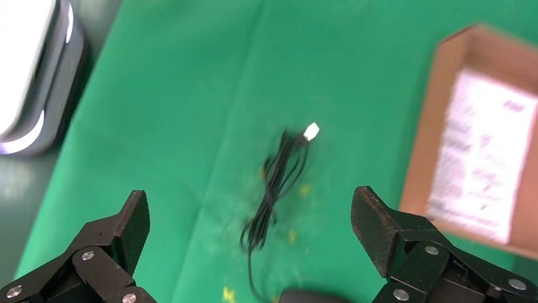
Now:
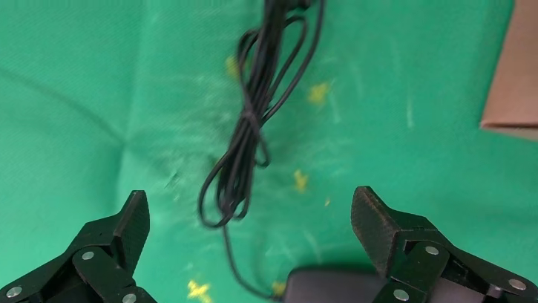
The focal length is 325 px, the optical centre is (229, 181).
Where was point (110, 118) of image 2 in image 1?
[196, 191]
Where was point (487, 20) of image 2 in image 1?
[398, 160]
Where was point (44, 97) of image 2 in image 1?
[167, 177]
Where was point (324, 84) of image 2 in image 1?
[308, 185]
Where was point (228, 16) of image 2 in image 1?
[261, 147]
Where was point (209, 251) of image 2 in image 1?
[238, 270]
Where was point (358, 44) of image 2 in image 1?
[327, 166]
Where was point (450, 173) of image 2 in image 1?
hidden
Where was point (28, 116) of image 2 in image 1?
[157, 186]
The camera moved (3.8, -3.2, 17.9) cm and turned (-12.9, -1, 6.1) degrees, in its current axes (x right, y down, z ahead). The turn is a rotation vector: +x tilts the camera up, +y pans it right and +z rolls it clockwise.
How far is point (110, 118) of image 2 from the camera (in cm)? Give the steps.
In image 1: (196, 191)
Lens distortion: small
Corrected for the turn = (196, 191) rotated by (12.9, 1, -6.1) degrees = (199, 120)
Parallax in x = 199 - 110 = 89 px
Pixels from centre = 199 - 229 = -30 px
Depth = (focal length × move right - pixels from centre × move ahead) / parallax = (325 × 3.8 - (-30) × 17.9) / 89 = (1235 - (-537)) / 89 = 1772 / 89 = 19.9 cm
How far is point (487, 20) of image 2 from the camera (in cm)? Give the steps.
In image 1: (398, 160)
Lens distortion: small
Corrected for the turn = (398, 160) rotated by (12.9, 1, -6.1) degrees = (406, 64)
Parallax in x = 406 - 487 = -81 px
Pixels from centre = 406 - 229 = 177 px
Depth = (focal length × move right - pixels from centre × move ahead) / parallax = (325 × 3.8 - 177 × 17.9) / (-81) = (1235 - 3168.3) / (-81) = -1933.3 / (-81) = 23.9 cm
